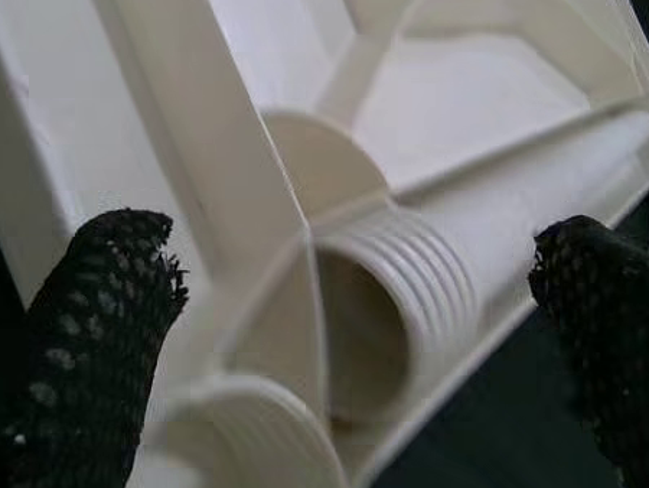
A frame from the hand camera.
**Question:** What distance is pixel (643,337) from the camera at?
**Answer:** 0.075 m

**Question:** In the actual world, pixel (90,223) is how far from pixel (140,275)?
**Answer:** 0.011 m

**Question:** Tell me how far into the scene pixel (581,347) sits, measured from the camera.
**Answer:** 0.086 m

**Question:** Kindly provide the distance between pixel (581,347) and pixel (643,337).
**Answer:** 0.011 m

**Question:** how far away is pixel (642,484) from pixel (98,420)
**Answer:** 0.064 m

